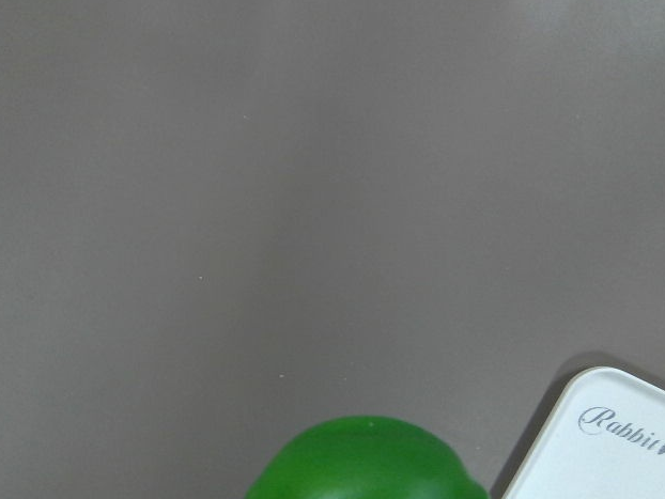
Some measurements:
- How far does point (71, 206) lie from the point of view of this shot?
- 400 millimeters
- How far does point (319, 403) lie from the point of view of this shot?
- 422 millimeters
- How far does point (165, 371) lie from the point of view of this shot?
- 416 millimeters
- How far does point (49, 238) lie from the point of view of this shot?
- 402 millimeters
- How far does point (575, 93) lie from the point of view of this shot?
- 396 millimeters
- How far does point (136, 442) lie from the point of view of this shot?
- 423 millimeters
